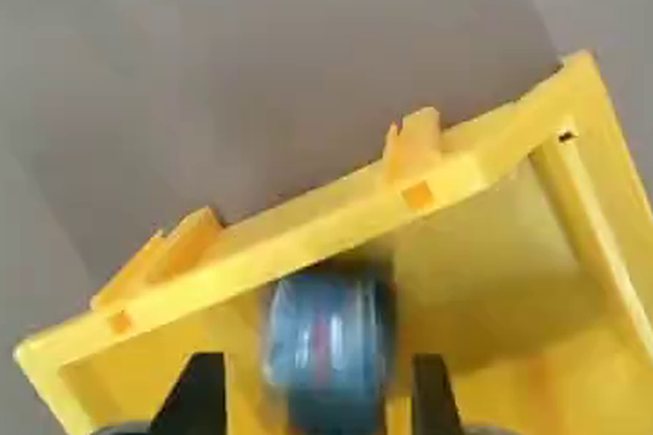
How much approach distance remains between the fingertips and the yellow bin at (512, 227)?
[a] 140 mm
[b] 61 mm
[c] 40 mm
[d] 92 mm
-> [d] 92 mm
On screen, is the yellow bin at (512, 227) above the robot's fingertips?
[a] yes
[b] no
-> [a] yes
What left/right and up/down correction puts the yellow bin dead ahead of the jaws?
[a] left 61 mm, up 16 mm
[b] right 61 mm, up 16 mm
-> [b] right 61 mm, up 16 mm
